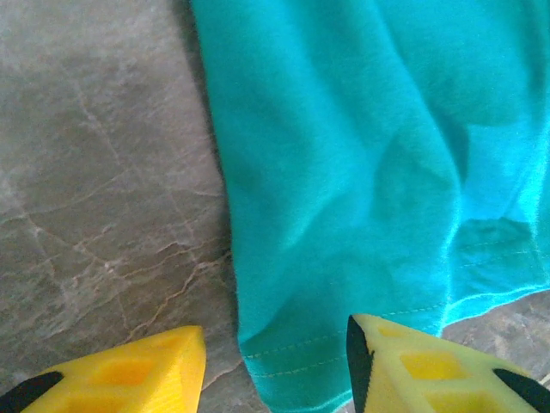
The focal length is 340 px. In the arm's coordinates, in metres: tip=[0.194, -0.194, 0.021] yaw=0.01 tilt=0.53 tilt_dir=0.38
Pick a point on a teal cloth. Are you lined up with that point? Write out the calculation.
Teal cloth: at (381, 126)
Going straight down, the gripper lands at: (260, 316)
Offset right in the picture: about 0.041 m
Offset up in the picture: about 0.055 m
Picture right, in the arm's axes = (cos(yaw), sin(yaw)) = (cos(0.01), sin(0.01)) = (1.000, 0.010)
Picture up, in the arm's axes = (-sin(yaw), cos(yaw)) = (-0.010, 1.000)
Move = offset right * picture right + offset up * picture up = 0.041 * (1.000, 0.010) + 0.055 * (-0.010, 1.000) = (0.040, 0.055) m
Goal = tip + move = (0.194, -0.194) + (0.040, 0.055) = (0.234, -0.139) m
Distance to move = sqrt(0.040^2 + 0.055^2) = 0.068 m
Lined up (within 0.02 m)? 0.068 >= 0.02, so no
